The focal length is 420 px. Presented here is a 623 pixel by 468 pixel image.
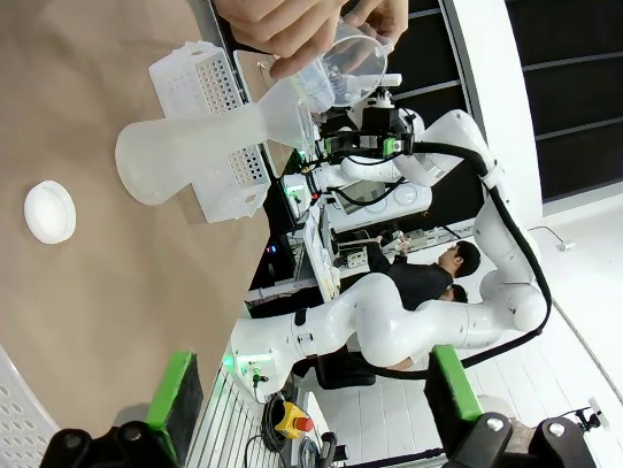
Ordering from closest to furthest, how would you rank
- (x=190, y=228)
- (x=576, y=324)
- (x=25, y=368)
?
(x=25, y=368) < (x=190, y=228) < (x=576, y=324)

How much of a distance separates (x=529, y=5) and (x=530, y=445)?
459.0cm

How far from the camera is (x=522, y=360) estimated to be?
9.082 ft

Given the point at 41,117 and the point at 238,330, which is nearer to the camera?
the point at 41,117

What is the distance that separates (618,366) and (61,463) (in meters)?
3.175

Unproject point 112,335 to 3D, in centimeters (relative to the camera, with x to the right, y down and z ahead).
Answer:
(-18.6, 9.3, 35.1)

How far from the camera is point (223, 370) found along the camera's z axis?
82.8 centimetres

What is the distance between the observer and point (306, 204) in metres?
2.007

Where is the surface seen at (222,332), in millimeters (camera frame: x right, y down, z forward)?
(-131, 144, 590)

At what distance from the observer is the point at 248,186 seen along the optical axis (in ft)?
2.678

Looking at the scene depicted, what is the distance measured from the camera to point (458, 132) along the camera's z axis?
2.471ft

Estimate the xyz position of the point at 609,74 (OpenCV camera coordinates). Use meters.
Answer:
(3.289, -1.792, 3.529)

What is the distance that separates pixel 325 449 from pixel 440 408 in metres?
1.100

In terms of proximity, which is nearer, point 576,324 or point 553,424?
point 553,424

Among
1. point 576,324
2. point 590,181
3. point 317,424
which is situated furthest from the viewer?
point 590,181

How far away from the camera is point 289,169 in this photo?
218.5 centimetres

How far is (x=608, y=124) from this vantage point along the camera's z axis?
378.8 cm

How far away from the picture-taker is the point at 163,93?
0.575 metres

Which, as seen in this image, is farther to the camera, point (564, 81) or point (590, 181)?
point (590, 181)

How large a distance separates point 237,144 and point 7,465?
0.376m

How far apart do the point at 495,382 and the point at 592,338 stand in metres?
0.835

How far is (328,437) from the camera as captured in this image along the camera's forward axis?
1.102 meters

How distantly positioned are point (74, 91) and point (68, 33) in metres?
0.075
